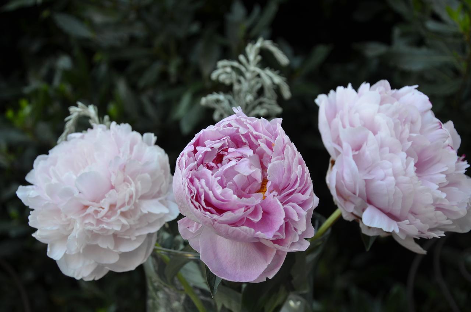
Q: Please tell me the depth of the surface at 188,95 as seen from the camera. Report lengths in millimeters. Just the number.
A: 947
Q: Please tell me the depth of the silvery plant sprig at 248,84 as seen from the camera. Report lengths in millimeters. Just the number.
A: 615
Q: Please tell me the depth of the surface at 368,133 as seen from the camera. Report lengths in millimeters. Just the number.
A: 527
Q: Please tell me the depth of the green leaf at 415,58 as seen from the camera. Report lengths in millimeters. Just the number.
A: 936
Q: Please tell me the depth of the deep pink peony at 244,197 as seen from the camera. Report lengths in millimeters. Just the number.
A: 484
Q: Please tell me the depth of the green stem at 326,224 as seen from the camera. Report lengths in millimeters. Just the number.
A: 566
